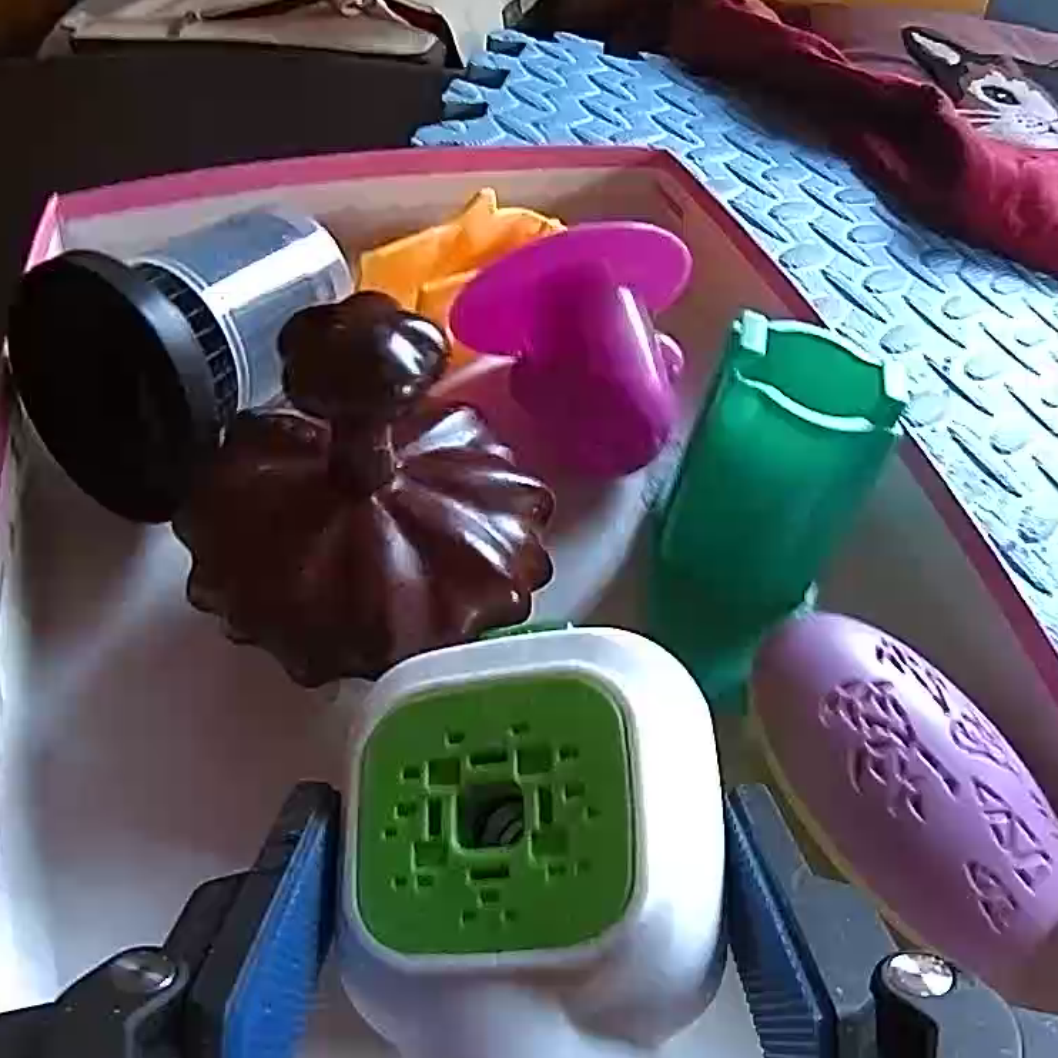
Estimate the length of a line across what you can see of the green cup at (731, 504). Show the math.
Real span ~ 3.3 cm
Opposite edges: (674, 482), (837, 546)
Apparent span = sqrt((837 - 674)**2 + (546 - 482)**2) = 175 px
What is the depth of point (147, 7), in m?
0.489
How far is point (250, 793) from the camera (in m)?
0.142
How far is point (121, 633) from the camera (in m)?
0.157
